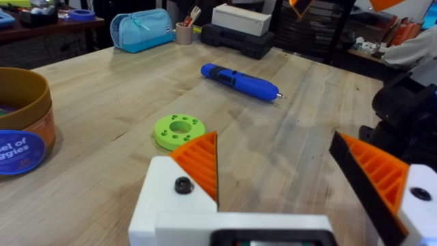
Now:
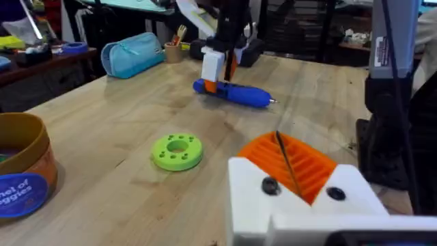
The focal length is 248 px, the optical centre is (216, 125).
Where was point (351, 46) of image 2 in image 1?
[360, 54]
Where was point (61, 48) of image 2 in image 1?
[68, 14]
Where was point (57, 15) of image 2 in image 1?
out of view
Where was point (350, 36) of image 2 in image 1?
[360, 44]
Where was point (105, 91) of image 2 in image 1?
[110, 63]
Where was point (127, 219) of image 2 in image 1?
[122, 192]
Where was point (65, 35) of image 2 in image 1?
[72, 2]
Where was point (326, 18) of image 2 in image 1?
[340, 22]
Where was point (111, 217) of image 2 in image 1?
[107, 188]
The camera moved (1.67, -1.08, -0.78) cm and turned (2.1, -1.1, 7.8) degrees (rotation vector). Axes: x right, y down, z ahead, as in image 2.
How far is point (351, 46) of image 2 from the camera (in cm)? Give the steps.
Same point in image 1: (360, 54)
Lens distortion: small
Without the rotation = (360, 54) rotated by (-2.1, 1.1, -7.8) degrees = (354, 44)
Shift in x = 354 - 351 = 3 px, too small to triangulate
Depth: about 171.2 cm
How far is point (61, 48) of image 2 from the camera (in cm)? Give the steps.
Same point in image 1: (68, 14)
Lens distortion: small
Without the rotation = (68, 14) rotated by (-2.1, 1.1, -7.8) degrees = (64, 46)
Shift in x = 64 - 61 = 3 px, too small to triangulate
Depth: about 128.7 cm
